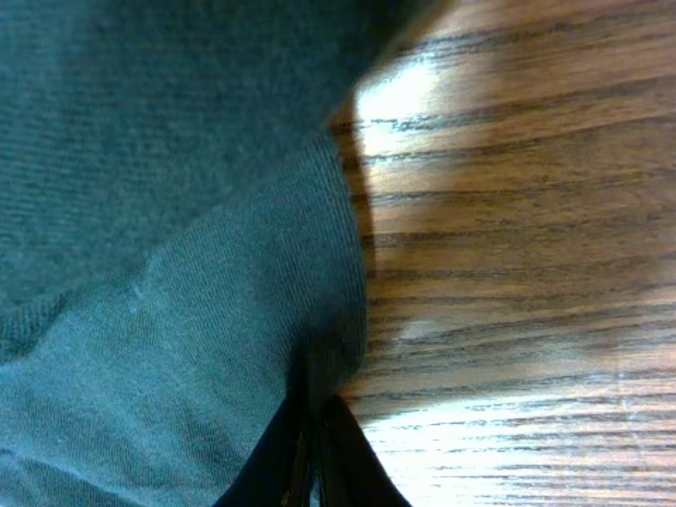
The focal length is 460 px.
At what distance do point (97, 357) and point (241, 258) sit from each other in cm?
4.8

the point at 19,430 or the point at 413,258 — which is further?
the point at 19,430

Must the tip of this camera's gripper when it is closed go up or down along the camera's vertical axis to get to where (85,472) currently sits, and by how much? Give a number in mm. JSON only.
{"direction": "down", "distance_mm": 28}

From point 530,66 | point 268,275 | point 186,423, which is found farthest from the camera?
point 186,423

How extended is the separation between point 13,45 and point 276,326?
0.06 m

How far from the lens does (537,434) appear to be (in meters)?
0.09

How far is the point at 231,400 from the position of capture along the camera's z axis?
97 millimetres

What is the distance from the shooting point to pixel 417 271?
0.08m

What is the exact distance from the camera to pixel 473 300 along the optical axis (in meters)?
0.08

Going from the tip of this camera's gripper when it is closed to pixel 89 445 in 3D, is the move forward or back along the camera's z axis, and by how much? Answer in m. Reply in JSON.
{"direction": "forward", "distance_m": 0.024}

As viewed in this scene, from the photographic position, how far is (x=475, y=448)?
93mm

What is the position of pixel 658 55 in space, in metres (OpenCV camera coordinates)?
(0.038, -0.023, 0.056)

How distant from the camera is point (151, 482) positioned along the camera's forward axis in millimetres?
122

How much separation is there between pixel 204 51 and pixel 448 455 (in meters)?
0.09

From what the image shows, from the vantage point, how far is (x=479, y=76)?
0.06 m

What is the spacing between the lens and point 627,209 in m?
0.07

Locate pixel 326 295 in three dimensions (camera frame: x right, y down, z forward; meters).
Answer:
(-0.002, 0.007, 0.081)

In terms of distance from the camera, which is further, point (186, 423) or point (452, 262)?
point (186, 423)

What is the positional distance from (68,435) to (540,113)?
0.13 meters

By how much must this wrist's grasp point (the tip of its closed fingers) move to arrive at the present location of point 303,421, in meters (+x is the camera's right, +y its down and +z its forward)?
(-0.001, -0.005, -0.016)

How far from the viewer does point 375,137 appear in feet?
0.22

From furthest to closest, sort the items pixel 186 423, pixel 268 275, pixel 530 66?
1. pixel 186 423
2. pixel 268 275
3. pixel 530 66

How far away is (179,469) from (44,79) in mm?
95

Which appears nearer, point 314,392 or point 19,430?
point 314,392

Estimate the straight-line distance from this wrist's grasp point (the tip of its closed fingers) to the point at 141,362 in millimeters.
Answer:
39

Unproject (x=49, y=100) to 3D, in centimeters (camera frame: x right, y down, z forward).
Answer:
(-4.5, -2.4, 6.9)
